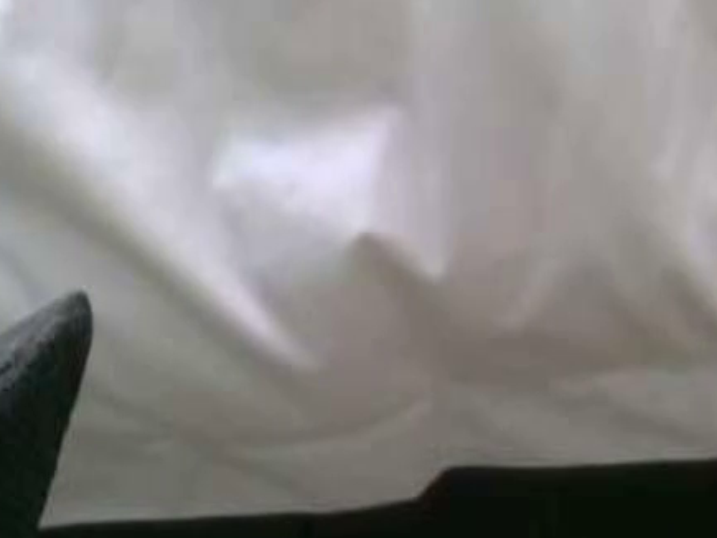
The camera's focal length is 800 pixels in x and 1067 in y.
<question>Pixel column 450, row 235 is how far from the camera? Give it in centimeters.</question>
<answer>23.7cm</answer>
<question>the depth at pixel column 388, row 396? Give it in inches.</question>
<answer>11.2in</answer>
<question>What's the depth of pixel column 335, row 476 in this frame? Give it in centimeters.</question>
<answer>30.7cm</answer>
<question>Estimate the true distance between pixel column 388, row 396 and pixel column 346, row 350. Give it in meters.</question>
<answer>0.027m</answer>
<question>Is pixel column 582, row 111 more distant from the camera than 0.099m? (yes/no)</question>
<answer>yes</answer>
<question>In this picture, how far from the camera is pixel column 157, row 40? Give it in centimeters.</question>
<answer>22.0cm</answer>
